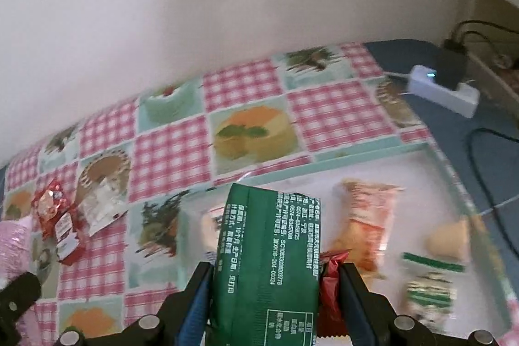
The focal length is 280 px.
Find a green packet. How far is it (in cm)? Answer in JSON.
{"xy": [264, 310], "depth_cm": 9.7}
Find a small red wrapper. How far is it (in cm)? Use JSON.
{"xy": [330, 324], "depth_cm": 10.1}
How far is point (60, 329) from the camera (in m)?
0.25
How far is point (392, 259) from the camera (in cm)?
25.3
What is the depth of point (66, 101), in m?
0.44
